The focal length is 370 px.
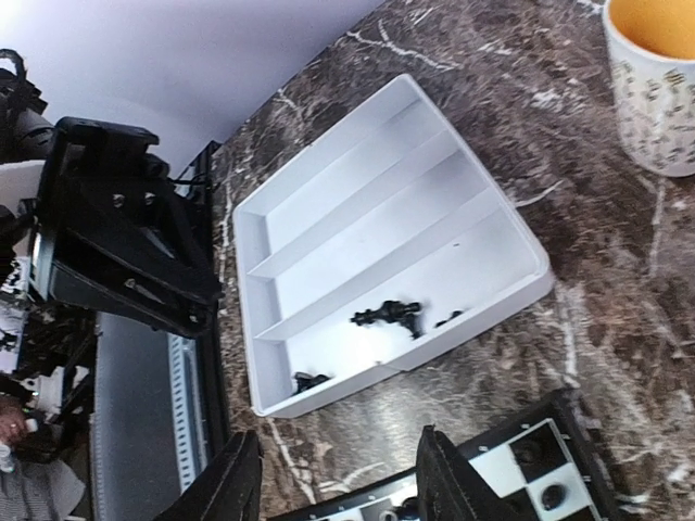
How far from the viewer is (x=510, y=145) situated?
29.8 cm

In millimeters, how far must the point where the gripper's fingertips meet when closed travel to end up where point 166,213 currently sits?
139

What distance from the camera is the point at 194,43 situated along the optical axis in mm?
569

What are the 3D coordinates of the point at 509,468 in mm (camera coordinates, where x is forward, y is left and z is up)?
(196, -110, -132)

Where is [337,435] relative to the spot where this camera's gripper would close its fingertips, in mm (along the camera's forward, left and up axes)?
(210, 1, -101)

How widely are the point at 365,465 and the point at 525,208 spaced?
0.807ft

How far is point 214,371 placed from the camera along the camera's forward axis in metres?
0.44

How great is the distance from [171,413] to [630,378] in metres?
0.53

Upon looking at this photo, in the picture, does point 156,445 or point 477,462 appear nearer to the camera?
point 477,462

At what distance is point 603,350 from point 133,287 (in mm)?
277

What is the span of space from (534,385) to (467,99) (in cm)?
28.4

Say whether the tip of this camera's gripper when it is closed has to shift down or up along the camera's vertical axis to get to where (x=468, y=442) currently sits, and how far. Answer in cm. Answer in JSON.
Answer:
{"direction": "down", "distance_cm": 7.0}

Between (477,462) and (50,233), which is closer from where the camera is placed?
(50,233)

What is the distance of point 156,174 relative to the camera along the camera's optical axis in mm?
180

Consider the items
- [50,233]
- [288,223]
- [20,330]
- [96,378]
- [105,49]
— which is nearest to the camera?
[50,233]

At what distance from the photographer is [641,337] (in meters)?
0.18

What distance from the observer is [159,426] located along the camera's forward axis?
0.48 metres

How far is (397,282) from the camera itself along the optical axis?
0.32 meters

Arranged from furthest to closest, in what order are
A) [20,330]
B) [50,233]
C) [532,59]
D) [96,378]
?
1. [20,330]
2. [96,378]
3. [532,59]
4. [50,233]

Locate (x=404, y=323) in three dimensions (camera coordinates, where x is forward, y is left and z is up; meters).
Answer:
(0.290, -0.053, -0.049)

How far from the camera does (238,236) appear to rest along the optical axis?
17.25 inches

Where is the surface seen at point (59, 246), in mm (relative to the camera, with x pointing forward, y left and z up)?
(139, 128, 7)

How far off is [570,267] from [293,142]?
40.6cm

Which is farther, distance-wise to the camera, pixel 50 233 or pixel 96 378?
pixel 96 378

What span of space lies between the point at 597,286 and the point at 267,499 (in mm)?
352

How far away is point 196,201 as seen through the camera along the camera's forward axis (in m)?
0.63

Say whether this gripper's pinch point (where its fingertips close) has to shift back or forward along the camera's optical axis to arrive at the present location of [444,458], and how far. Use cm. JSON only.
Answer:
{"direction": "back", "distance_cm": 1.7}
